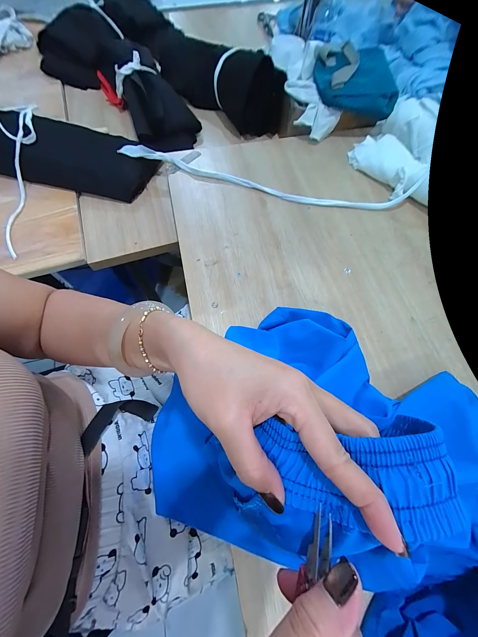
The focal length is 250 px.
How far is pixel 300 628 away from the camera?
0.334 ft

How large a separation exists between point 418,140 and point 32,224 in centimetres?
86.3

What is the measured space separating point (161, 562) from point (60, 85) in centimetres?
120.3

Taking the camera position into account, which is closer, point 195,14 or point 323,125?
point 323,125

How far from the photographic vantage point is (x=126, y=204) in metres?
0.583

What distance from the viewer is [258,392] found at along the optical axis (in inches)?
5.58

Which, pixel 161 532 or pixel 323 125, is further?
pixel 323 125

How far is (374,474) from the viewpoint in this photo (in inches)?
5.14

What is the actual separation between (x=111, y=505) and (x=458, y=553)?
1.235 ft

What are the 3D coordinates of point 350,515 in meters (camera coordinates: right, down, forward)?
(0.060, 0.107, 0.133)

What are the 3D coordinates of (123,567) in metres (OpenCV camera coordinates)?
(-0.129, 0.278, 0.275)

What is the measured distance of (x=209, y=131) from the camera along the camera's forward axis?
68.6 cm

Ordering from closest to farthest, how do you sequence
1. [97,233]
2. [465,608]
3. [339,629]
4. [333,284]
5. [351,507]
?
[339,629]
[351,507]
[465,608]
[333,284]
[97,233]

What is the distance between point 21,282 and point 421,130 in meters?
0.771

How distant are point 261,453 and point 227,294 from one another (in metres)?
0.326

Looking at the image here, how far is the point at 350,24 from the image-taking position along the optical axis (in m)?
0.811

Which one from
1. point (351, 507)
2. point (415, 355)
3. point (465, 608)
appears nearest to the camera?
point (351, 507)

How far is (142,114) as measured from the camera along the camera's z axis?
2.323 feet

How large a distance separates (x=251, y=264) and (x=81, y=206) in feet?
1.420

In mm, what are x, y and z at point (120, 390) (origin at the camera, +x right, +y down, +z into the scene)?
(-166, 101, 344)

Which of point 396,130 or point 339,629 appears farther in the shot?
point 396,130

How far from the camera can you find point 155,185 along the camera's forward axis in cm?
61.9

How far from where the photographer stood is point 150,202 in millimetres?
588
